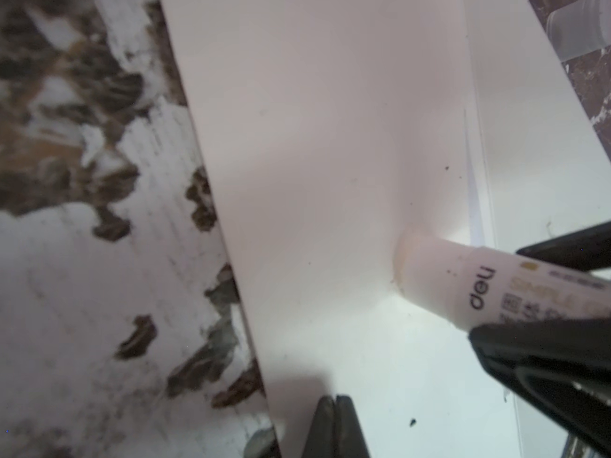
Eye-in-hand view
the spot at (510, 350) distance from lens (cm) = 7
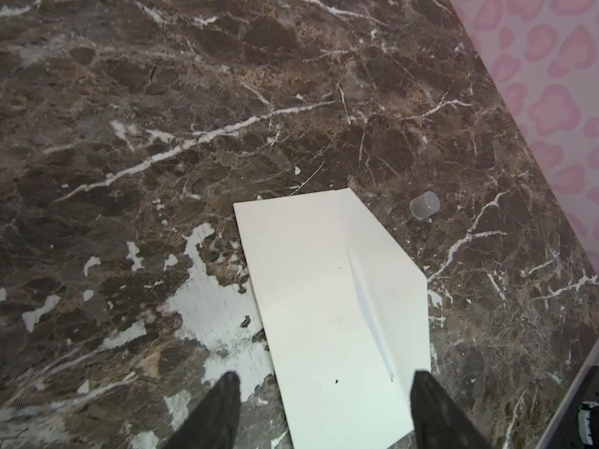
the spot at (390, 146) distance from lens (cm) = 37
